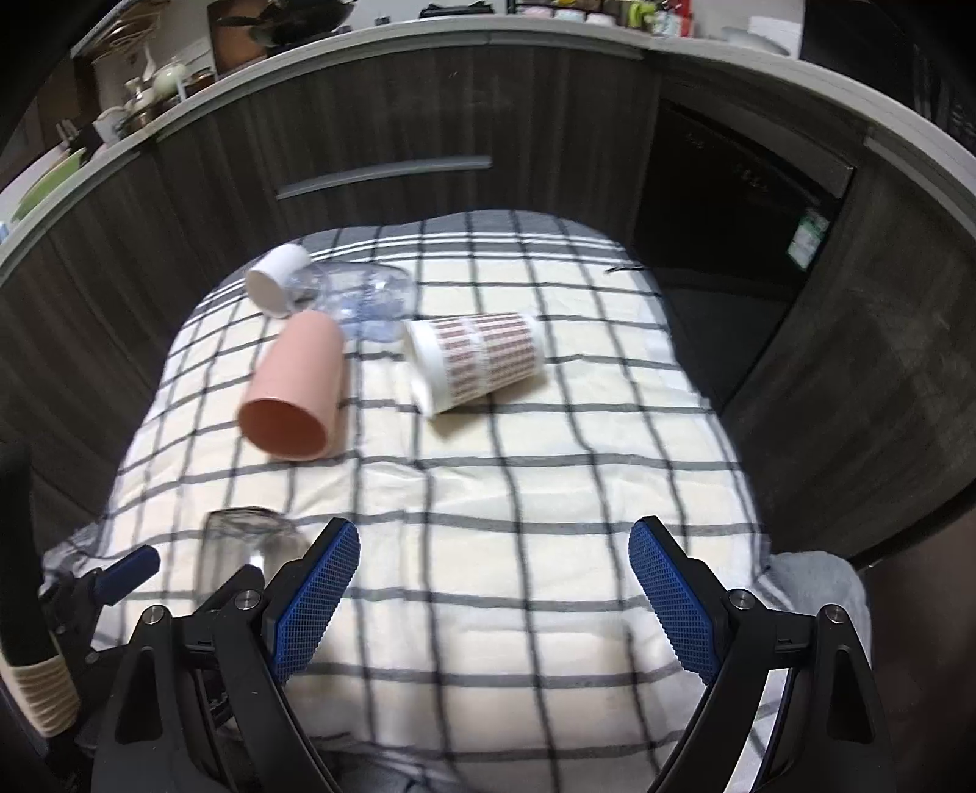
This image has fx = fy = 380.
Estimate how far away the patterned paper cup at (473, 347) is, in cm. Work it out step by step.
Real span ≈ 5.7 cm
Endpoints: (470, 316), (480, 397)
Apparent span = sqrt((480 - 470)^2 + (397 - 316)^2) = 82 px
Distance from the camera = focal length * real span / apparent span = 380 * 5.7 / 82 = 26.4 cm
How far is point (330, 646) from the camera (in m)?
0.186
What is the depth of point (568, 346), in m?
0.323
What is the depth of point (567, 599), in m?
0.206
